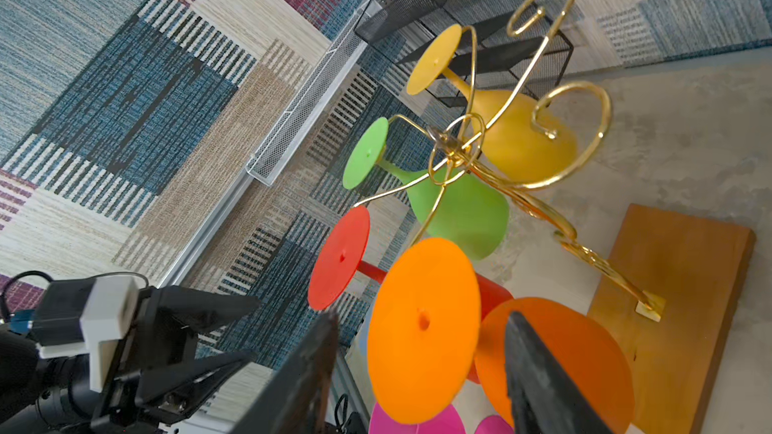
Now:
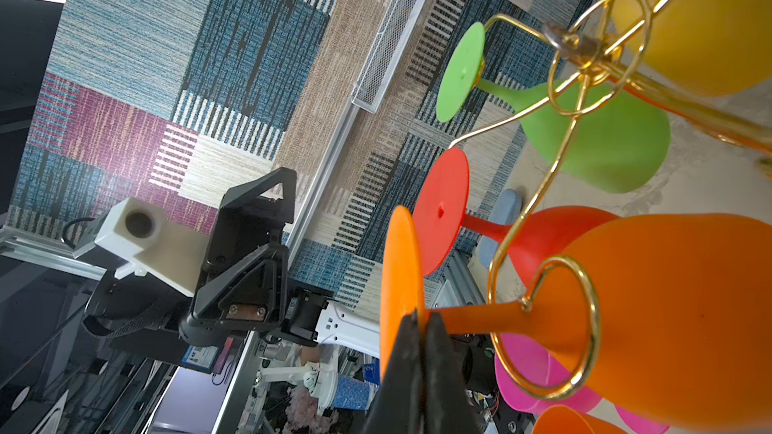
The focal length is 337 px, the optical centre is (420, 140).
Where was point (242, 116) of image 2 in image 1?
[106, 173]
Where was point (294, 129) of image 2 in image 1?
[171, 194]
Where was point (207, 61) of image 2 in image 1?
[77, 107]
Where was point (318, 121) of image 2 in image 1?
[202, 188]
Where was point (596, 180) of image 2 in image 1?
[461, 247]
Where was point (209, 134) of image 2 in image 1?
[52, 189]
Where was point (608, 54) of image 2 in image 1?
[463, 148]
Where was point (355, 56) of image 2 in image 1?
[257, 128]
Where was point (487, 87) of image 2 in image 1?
[386, 166]
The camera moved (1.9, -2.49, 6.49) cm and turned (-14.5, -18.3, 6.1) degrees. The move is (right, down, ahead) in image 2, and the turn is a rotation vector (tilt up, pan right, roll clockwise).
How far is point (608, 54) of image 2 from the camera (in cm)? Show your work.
Match in image 1: (463, 148)
Lens distortion: small
With the camera's turn undone = (463, 148) rotated by (14.5, 18.3, -6.1) degrees = (581, 45)
Shift in x = 581 - 608 = -27 px
Pixels from centre = 581 - 420 = 161 px
Depth = (focal length * move right - pixels from centre * move ahead) / shift = (337 * 1.9 - 161 * 6.49) / (-27) = (640.3 - 1044.89) / (-27) = -404.59 / (-27) = 15.0 cm
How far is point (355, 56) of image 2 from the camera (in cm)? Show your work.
Match in image 1: (257, 128)
Lens distortion: small
With the camera's turn undone = (257, 128) rotated by (14.5, 18.3, -6.1) degrees = (368, 56)
Shift in x = 368 - 355 = 13 px
Pixels from centre = 368 - 420 = -52 px
Depth = (focal length * move right - pixels from centre * move ahead) / shift = (337 * 1.9 - (-52) * 6.49) / 13 = (640.3 - (-337.48)) / 13 = 977.78 / 13 = 75.2 cm
